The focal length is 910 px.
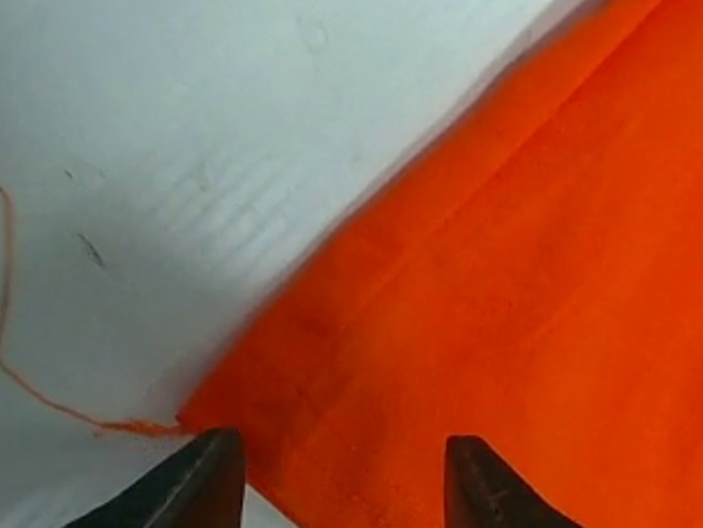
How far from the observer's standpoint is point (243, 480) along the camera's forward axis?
0.16 meters

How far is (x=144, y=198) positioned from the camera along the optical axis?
14.6cm

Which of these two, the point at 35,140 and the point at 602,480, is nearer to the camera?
the point at 35,140

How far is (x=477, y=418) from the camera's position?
0.19 metres

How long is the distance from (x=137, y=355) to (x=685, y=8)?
0.13m

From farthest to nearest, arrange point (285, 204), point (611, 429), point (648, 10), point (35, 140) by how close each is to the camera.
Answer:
point (611, 429)
point (648, 10)
point (285, 204)
point (35, 140)

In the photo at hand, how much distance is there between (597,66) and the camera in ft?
0.58

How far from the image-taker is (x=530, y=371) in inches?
7.47

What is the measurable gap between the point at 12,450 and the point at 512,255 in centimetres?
9.8

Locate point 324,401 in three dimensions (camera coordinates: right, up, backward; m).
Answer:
(-0.005, -0.026, -0.169)

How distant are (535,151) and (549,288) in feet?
0.10

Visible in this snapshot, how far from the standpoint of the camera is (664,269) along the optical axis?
0.648 ft

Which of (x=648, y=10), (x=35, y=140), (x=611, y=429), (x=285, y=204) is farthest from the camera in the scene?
(x=611, y=429)

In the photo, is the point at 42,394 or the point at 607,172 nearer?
the point at 42,394

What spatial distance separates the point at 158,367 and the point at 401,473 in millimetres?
57

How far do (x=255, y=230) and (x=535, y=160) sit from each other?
56 mm

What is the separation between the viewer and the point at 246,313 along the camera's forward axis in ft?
0.52

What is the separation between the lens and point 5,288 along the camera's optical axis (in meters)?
0.14

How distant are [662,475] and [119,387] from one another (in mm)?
137

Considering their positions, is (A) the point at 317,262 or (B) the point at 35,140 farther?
(A) the point at 317,262

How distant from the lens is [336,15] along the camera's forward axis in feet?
0.51

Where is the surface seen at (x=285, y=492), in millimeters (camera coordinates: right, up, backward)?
(-13, -44, -170)

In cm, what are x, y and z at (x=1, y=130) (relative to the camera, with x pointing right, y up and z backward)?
(-5.1, 1.9, -13.5)
